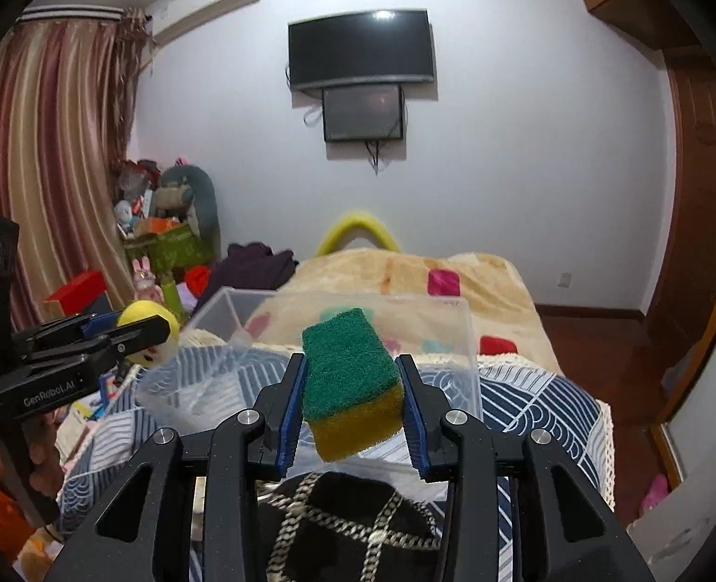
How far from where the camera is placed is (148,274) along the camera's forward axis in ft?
2.900

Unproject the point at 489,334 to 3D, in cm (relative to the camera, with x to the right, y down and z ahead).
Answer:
(28.3, 9.3, 57.1)

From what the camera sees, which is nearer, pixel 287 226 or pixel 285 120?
pixel 285 120

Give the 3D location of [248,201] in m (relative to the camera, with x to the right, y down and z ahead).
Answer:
(-0.647, -0.534, 1.570)

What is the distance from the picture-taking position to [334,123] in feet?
4.054

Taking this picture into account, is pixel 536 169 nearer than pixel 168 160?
Yes

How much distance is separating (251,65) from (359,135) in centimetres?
80.3

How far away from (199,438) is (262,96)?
1.706 meters

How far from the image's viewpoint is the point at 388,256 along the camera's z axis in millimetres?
773

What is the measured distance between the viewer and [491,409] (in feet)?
0.697

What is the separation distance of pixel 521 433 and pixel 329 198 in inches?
57.92

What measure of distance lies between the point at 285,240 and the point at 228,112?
2.865ft

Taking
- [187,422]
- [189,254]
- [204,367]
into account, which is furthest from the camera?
[189,254]

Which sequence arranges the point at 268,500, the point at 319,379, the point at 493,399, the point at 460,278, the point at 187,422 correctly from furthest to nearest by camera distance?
the point at 460,278
the point at 493,399
the point at 187,422
the point at 268,500
the point at 319,379

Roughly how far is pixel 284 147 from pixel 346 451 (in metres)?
1.595

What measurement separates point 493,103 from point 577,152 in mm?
540

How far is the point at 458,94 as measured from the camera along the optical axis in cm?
111.4

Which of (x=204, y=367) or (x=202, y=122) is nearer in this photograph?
(x=204, y=367)

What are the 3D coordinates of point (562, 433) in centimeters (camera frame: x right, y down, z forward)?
(17.0, 11.6, 17.1)

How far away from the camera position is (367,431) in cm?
9.4

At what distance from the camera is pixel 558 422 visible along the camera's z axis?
0.180 metres

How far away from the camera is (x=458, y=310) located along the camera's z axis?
246 mm

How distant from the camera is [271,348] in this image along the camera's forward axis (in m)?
0.320
